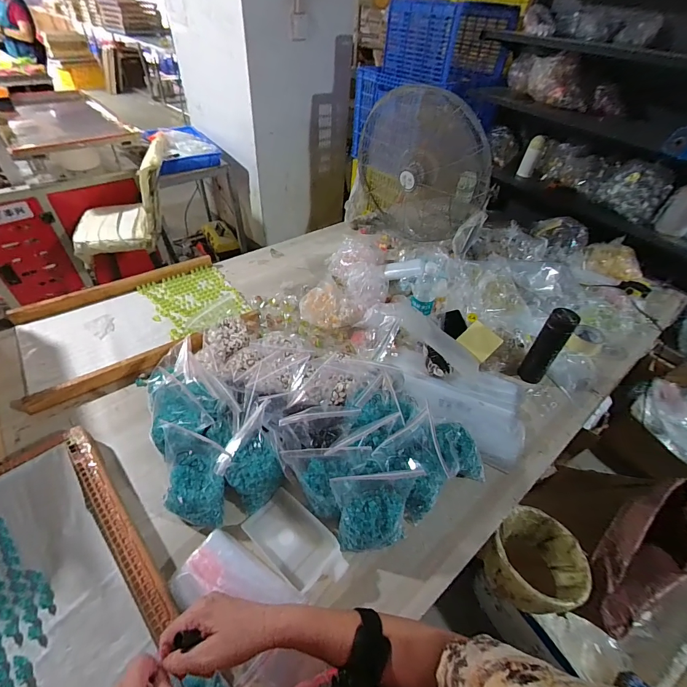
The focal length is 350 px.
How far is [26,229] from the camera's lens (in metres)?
1.58

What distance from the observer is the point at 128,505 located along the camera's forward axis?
677 millimetres

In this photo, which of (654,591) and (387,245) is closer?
(654,591)

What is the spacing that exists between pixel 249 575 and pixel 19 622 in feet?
1.06

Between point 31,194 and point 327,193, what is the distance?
4.826ft

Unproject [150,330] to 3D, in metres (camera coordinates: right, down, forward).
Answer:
(-0.560, -0.038, 1.019)

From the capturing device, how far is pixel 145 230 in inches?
56.50

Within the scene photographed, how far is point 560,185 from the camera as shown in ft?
4.45

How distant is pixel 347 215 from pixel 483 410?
37.40 inches

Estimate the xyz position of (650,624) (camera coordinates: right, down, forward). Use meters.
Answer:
(0.910, 0.833, 1.042)

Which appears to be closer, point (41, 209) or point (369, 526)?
point (369, 526)

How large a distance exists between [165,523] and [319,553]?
0.30 metres

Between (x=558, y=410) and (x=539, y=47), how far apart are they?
4.091 ft

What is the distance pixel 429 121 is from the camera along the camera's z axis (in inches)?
42.47

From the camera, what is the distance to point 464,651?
0.34 meters

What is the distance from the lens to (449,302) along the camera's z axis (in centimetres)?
110.5

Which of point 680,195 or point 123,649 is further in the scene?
point 680,195

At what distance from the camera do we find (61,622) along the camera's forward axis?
516 millimetres

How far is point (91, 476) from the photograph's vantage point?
65.9 cm

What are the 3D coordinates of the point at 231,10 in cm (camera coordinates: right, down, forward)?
(-46.1, -137.7, 145.2)

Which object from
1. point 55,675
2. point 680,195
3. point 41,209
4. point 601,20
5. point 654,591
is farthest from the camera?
point 41,209

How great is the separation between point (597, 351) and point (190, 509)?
43.62 inches

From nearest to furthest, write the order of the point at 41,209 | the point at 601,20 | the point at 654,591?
the point at 654,591
the point at 601,20
the point at 41,209
